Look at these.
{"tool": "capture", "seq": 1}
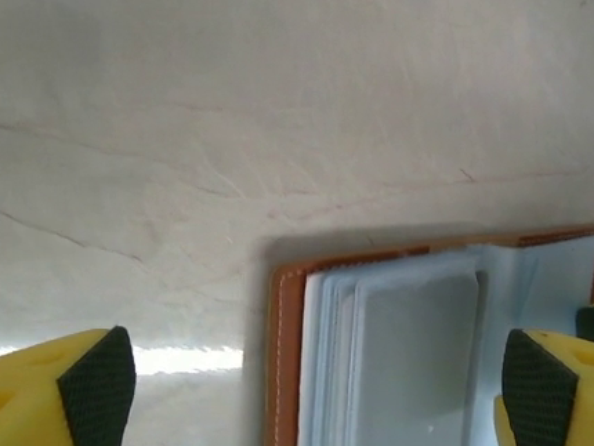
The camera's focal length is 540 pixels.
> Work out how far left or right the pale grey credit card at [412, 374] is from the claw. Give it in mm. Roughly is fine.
31 right
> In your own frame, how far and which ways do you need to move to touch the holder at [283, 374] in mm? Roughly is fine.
9 left, 55 down and 45 forward
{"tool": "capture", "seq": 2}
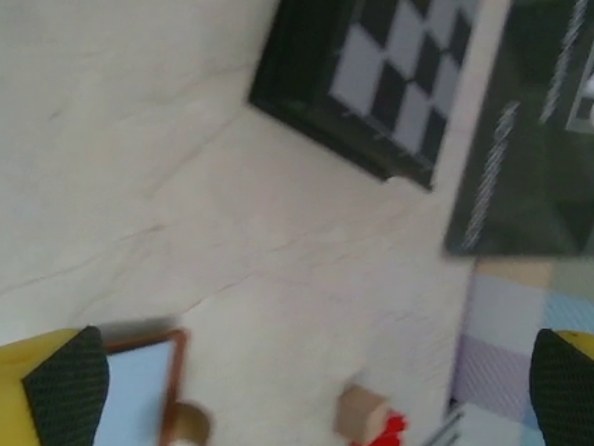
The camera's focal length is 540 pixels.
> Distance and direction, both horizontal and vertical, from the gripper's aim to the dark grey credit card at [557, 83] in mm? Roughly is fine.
42 right and 42 up
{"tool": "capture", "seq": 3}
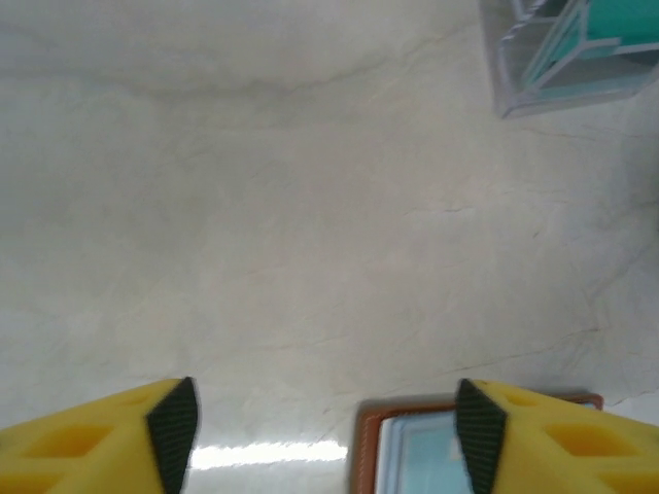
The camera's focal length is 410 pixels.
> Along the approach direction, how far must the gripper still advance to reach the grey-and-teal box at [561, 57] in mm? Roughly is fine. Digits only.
123
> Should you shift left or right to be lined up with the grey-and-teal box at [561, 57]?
right
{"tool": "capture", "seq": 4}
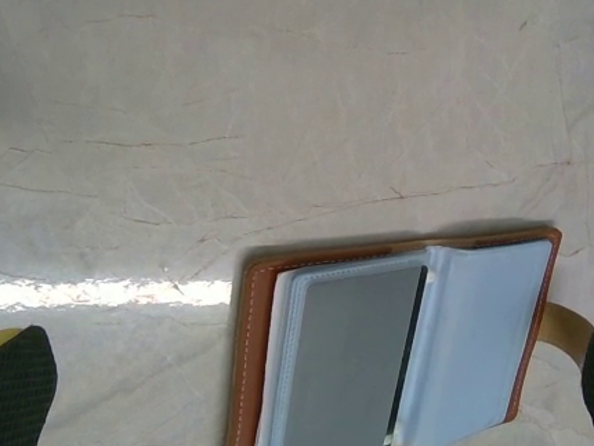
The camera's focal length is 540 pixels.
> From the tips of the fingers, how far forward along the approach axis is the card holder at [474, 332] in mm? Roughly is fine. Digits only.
105
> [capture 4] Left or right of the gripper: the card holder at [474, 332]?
right
